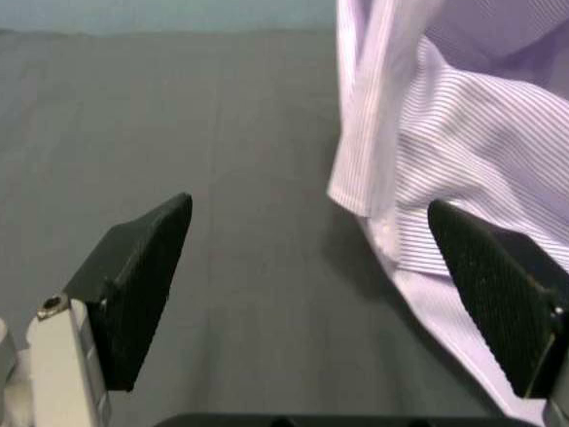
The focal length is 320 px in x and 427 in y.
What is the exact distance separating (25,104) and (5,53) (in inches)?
5.86

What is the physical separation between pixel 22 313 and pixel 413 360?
9.26 inches

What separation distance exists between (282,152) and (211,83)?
0.140 metres

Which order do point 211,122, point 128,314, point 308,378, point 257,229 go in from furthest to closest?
1. point 211,122
2. point 257,229
3. point 308,378
4. point 128,314

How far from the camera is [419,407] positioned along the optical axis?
0.166 meters

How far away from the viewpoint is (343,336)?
186 millimetres

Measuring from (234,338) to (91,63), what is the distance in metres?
0.370

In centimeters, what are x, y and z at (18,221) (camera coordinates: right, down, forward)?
(-19.6, 0.4, 22.9)

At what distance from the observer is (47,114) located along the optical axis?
0.318m

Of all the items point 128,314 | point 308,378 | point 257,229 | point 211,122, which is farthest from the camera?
point 211,122

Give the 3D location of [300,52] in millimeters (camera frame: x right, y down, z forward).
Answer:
(22, -173, 450)

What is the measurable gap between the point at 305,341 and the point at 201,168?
0.147 m

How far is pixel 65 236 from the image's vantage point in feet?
0.730

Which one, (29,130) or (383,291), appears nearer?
(383,291)

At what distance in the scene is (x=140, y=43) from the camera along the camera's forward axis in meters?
0.452

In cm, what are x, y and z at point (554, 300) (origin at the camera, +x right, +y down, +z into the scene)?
(6.4, 1.5, 7.4)

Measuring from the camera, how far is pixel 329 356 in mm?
179

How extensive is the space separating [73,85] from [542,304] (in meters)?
0.437

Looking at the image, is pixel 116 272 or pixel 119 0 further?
pixel 119 0

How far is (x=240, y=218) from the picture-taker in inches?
9.38

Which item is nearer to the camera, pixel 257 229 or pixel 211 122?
pixel 257 229

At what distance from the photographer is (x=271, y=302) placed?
0.647 feet

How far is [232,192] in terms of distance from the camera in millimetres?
254
